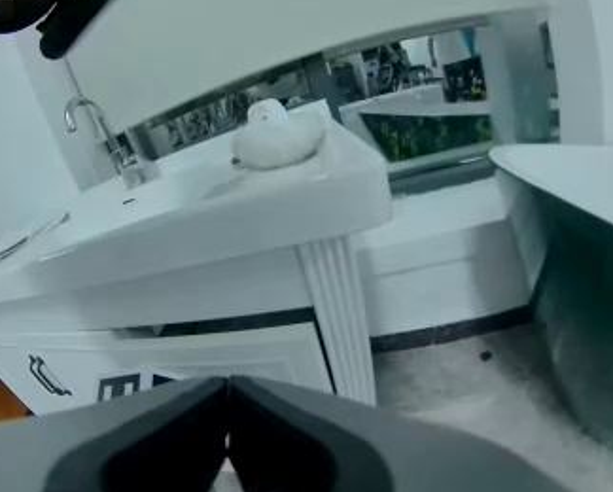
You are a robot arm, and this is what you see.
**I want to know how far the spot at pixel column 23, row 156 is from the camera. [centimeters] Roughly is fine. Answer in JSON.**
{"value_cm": 60}

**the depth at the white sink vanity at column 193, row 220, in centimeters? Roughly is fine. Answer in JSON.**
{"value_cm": 20}

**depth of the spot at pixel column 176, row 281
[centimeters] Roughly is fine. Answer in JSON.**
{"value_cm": 27}

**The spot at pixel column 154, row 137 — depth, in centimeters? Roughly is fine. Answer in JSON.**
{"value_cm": 100}

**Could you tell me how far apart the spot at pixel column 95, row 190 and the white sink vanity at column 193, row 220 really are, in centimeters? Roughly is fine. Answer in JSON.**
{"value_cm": 71}

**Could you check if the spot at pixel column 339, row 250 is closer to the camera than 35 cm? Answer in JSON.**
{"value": true}

